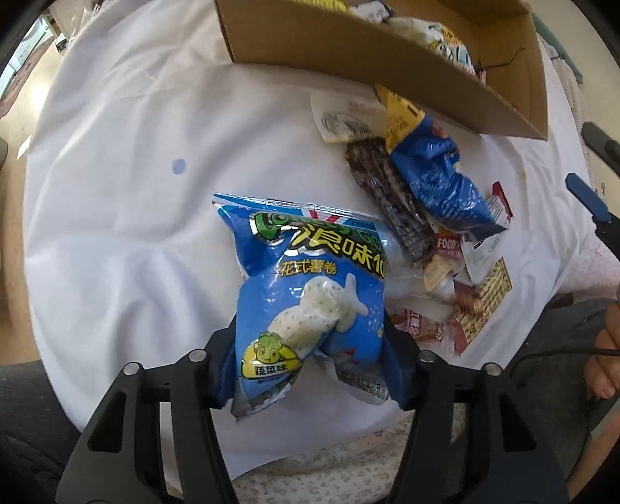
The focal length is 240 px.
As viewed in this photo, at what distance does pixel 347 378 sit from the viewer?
8.9cm

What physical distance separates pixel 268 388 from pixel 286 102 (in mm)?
167

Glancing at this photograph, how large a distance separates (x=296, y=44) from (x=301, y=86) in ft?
0.13

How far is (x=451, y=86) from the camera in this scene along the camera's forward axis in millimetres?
116

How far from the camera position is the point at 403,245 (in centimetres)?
12.5

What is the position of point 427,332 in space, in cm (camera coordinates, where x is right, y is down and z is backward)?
(7.8, 5.6, -13.9)

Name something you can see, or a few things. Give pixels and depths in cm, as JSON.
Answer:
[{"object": "dark-blue bag", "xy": [438, 182], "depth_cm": 11.7}, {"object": "checked wafer pack", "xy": [492, 294], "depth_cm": 15.9}, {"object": "light-blue chip bag", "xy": [310, 287], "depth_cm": 8.1}, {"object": "brown bar", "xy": [391, 201], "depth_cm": 13.0}]

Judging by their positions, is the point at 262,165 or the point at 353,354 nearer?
the point at 353,354

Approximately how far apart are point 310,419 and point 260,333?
0.09 metres

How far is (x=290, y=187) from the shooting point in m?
0.14

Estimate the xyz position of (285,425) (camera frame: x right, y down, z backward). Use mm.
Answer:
(-16, 108, -116)

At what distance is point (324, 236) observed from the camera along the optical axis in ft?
0.30

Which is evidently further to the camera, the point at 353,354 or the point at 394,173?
the point at 394,173

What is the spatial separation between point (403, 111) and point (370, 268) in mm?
88

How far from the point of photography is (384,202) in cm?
13.0

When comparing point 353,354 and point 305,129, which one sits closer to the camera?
point 353,354

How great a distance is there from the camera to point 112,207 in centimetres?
11.4

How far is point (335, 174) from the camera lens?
0.15m
